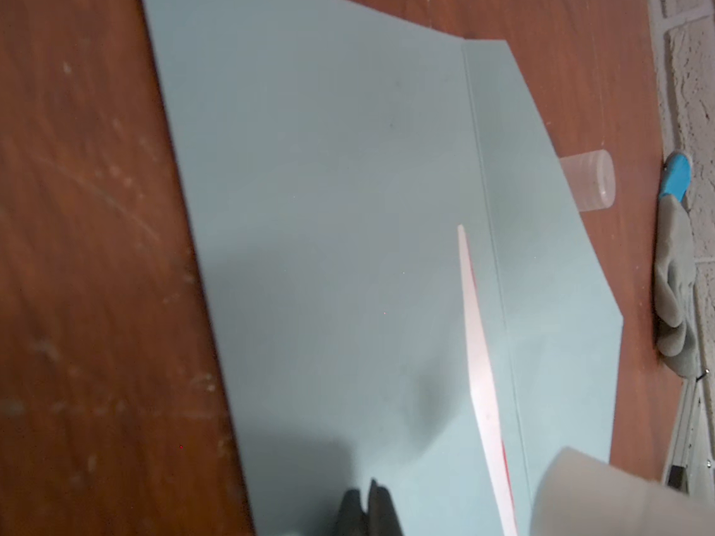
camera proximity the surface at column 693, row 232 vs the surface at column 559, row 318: The surface at column 559, row 318.
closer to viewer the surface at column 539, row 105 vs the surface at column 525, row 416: The surface at column 525, row 416.
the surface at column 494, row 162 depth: 161 mm.
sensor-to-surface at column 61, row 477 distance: 62 mm.
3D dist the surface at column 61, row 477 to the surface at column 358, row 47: 104 mm.
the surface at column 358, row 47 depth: 111 mm.
